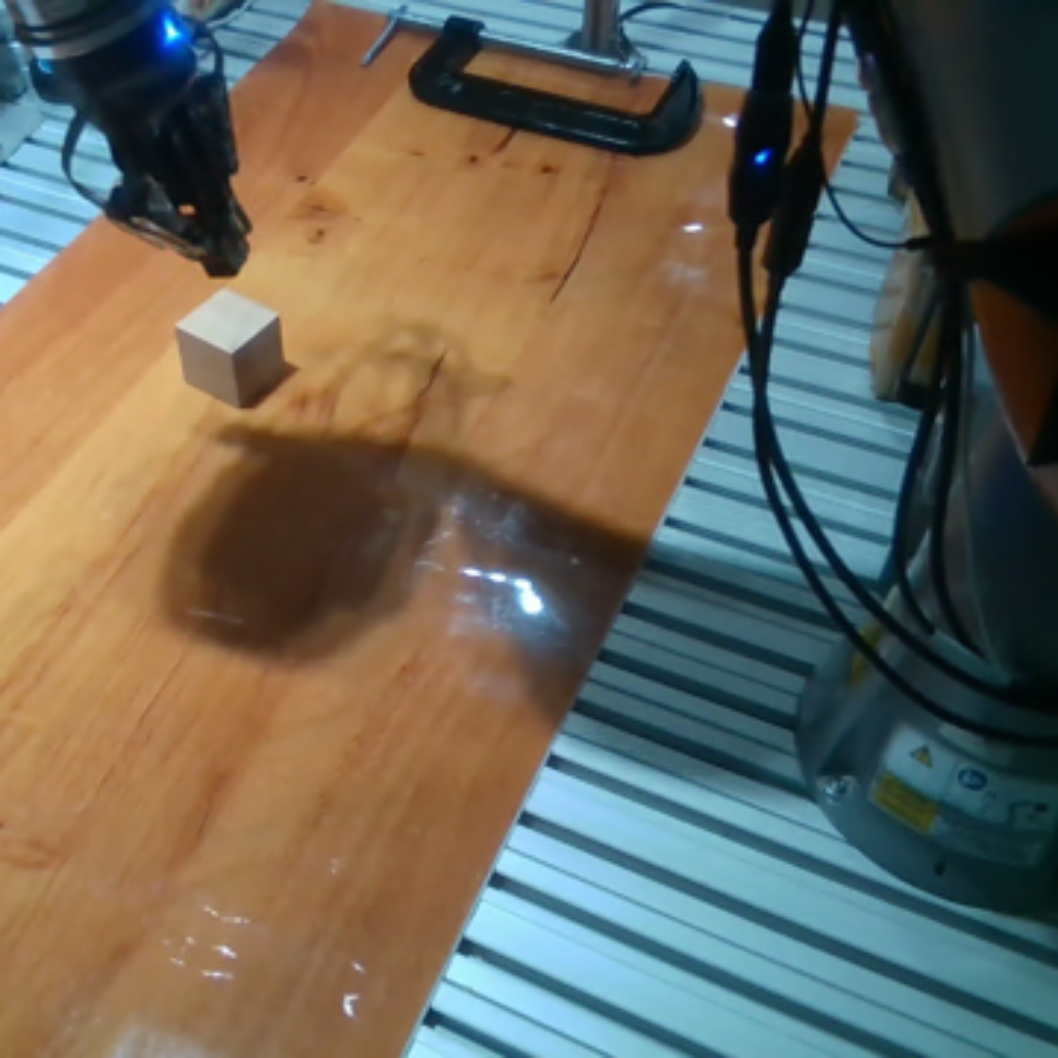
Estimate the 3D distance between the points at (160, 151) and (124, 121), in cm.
3.2
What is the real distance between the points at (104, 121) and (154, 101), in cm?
3.1
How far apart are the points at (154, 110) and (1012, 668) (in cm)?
53.1
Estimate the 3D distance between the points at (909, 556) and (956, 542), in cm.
2.9
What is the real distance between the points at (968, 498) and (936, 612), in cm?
6.0
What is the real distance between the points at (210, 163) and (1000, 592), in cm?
49.8
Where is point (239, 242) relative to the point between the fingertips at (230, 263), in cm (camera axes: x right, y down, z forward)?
0.6, -1.1, -0.7
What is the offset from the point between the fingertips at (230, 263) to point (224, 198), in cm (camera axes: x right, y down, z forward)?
0.0, -3.4, -3.1
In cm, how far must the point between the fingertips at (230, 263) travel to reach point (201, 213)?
5.7
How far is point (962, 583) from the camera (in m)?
0.678
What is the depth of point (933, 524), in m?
0.699
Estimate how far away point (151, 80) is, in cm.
72.8
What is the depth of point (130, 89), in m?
0.727
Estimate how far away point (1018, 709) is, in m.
0.668
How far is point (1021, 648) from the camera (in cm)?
65.9
